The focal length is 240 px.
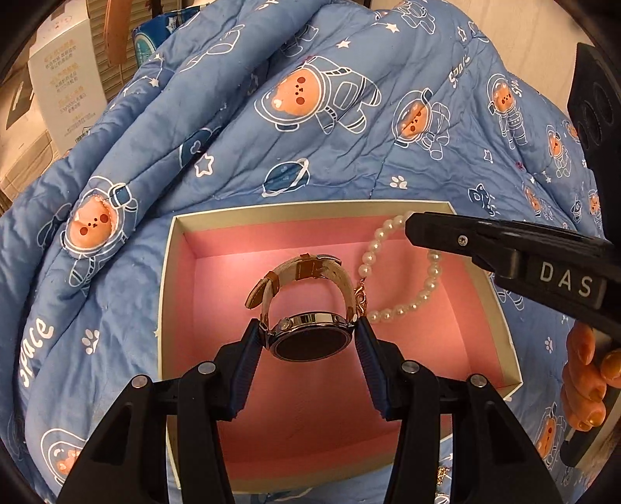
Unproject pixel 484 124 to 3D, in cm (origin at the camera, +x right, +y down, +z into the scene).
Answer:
(26.9, -21.1, 24.5)

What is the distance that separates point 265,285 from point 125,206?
4.93 inches

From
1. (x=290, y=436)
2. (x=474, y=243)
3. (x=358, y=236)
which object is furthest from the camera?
(x=358, y=236)

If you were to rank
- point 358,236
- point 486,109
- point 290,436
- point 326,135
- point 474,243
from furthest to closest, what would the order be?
point 486,109 → point 326,135 → point 358,236 → point 290,436 → point 474,243

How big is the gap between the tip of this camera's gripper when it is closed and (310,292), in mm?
36

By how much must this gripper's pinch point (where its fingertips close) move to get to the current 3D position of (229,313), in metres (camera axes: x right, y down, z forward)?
(-0.054, 0.000, 0.019)

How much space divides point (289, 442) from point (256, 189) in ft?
0.673

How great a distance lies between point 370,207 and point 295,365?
0.114 metres

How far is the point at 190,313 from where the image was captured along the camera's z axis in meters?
0.140

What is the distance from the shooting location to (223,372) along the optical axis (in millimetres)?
74

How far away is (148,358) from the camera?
11.9 cm

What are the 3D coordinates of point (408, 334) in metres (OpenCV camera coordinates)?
(0.071, 0.053, 0.155)

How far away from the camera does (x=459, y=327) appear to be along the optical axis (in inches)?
6.29

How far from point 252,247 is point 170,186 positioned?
101mm

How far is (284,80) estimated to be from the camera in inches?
6.43

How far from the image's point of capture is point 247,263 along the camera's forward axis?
0.170 metres

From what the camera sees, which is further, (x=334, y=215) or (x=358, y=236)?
(x=358, y=236)

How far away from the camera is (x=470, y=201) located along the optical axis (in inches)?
9.53

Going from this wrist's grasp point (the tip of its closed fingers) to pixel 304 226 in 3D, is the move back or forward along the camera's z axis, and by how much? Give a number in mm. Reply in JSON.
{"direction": "forward", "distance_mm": 29}

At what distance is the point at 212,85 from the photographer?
0.139 metres

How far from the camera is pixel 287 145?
7.69 inches

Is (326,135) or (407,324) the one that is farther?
(326,135)

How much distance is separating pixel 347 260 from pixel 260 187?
0.106 m

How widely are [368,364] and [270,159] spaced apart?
0.603 feet

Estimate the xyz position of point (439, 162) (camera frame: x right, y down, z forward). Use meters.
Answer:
(0.164, -0.124, 0.250)

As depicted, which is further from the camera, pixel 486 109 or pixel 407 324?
pixel 486 109

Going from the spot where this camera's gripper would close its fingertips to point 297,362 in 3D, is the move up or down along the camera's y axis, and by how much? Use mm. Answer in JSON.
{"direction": "down", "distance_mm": 29}
